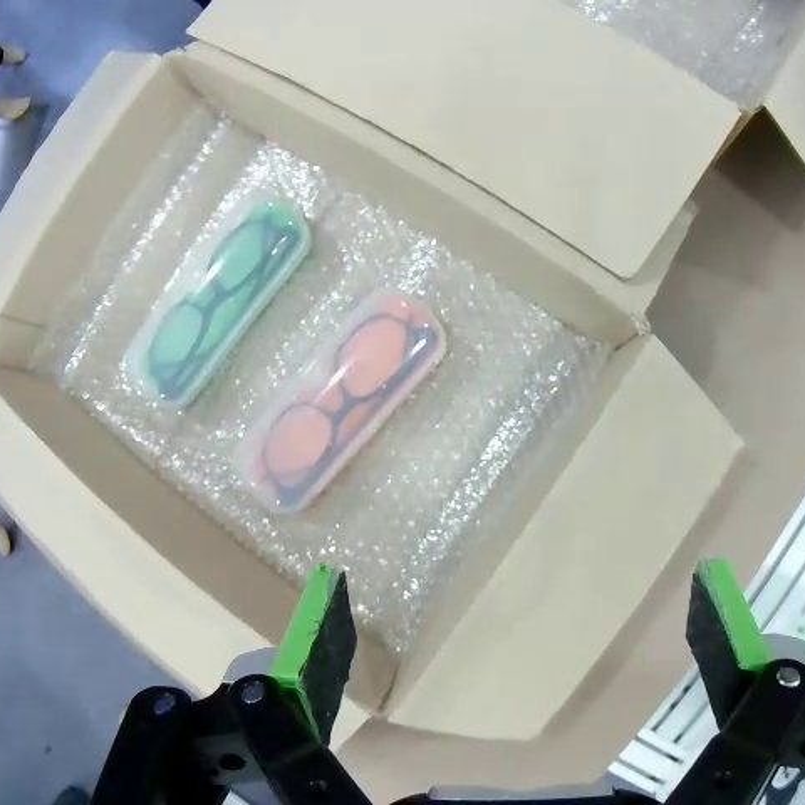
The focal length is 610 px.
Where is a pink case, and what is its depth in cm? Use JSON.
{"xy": [388, 344], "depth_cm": 40.4}
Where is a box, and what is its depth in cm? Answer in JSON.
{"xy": [537, 602], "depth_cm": 29.9}
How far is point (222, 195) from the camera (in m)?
0.404
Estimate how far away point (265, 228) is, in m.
0.387
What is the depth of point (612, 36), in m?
0.311
